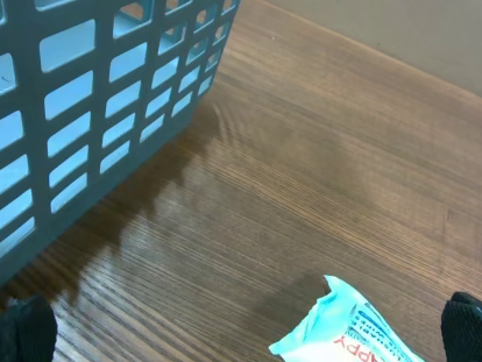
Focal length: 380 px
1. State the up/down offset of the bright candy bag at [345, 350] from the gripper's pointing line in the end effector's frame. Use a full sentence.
Relative to where the jaws point in the wrist view, the bright candy bag is 8.7 cm down.
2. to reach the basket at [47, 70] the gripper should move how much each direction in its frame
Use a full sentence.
The arm brings its fingertips to the basket by translating the gripper 7.2 cm to the left, 4.9 cm up and 6.6 cm forward.
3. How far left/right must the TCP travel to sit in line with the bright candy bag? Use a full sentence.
Measured sideways from the fingers, the position of the bright candy bag is 4.8 cm to the right.
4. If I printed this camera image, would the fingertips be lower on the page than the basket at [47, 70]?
Yes.
